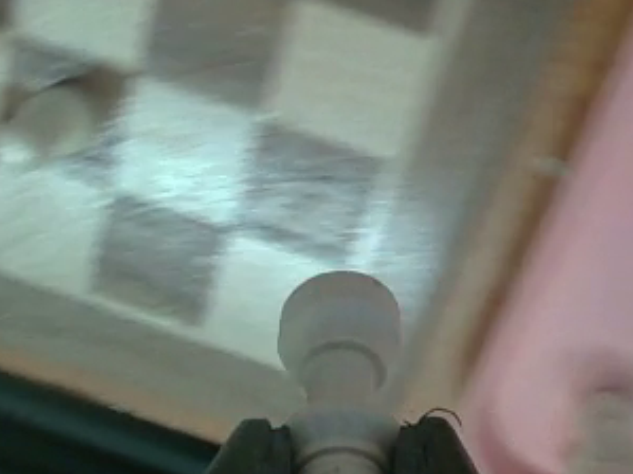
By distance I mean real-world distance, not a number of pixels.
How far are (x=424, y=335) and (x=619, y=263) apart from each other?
55 millimetres

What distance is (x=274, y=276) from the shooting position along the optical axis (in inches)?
8.11

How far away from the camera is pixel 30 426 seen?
28.4cm

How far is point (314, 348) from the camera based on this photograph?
4.35 inches

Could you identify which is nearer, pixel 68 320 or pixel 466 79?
pixel 466 79

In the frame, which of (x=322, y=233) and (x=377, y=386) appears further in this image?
(x=322, y=233)

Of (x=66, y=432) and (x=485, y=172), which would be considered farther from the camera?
(x=66, y=432)

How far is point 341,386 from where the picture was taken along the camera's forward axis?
0.10 meters

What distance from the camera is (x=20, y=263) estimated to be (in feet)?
0.71

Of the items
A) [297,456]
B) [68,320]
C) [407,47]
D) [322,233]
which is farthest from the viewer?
[68,320]

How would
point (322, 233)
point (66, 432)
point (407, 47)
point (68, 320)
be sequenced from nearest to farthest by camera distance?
point (407, 47)
point (322, 233)
point (68, 320)
point (66, 432)

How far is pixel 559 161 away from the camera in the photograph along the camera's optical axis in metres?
0.21

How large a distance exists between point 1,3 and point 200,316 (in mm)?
89

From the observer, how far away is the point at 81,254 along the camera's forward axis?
212 millimetres

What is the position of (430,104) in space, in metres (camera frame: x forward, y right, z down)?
(0.183, 0.026, -0.030)

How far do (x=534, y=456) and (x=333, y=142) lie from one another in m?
0.12

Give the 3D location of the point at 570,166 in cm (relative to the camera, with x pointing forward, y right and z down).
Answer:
(20.0, 6.2, -1.7)

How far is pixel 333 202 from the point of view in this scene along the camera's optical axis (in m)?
0.20

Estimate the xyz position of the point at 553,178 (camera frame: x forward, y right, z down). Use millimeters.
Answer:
(207, 60, -15)

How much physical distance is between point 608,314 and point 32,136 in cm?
15.1

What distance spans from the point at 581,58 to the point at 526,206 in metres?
0.04

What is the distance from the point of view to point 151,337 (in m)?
0.22

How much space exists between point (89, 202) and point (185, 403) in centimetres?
6.0
